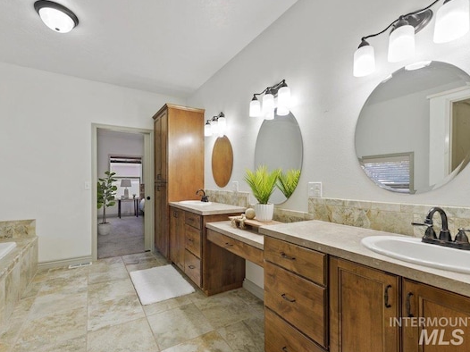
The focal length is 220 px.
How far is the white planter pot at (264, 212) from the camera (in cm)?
192.0
